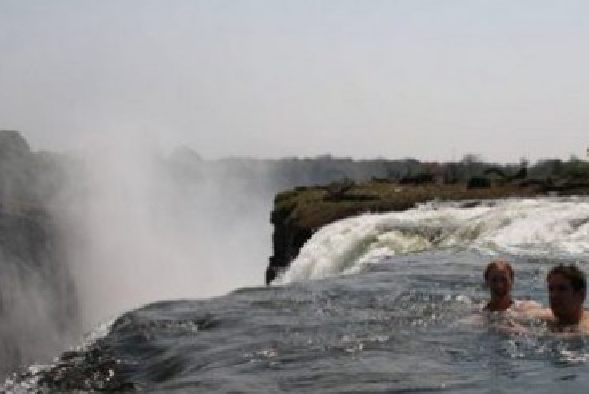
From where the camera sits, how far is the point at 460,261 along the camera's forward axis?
50.0 feet

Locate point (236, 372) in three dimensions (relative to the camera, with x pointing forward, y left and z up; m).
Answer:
(7.32, 0.48, -1.44)

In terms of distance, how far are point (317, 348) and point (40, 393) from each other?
2.48 meters

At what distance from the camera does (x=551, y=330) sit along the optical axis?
8.42 meters

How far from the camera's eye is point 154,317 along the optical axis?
431 inches

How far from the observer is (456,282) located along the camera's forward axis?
12672 mm

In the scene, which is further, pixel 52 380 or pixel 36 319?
pixel 36 319

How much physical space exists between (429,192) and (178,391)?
24.6 meters

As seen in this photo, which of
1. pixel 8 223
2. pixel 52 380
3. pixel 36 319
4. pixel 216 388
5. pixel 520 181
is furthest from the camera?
pixel 8 223

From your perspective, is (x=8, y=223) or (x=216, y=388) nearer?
(x=216, y=388)

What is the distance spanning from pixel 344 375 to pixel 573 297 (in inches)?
102

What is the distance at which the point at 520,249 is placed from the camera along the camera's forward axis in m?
17.1

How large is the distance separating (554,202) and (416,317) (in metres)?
14.1

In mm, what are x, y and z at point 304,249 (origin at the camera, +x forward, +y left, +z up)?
(21962, -256, -1276)

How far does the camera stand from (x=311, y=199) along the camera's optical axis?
31.4 meters

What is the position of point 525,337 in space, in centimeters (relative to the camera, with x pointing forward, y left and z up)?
(831, -216, -131)

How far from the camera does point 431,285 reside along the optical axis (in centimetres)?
1234

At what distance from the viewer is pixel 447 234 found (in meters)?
20.2

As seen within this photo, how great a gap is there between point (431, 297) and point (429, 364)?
4025mm

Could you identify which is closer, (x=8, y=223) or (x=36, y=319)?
(x=36, y=319)

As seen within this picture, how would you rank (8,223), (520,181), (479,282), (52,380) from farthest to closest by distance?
(8,223)
(520,181)
(479,282)
(52,380)

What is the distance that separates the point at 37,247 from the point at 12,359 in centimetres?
2677

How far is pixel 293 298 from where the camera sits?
11.9m
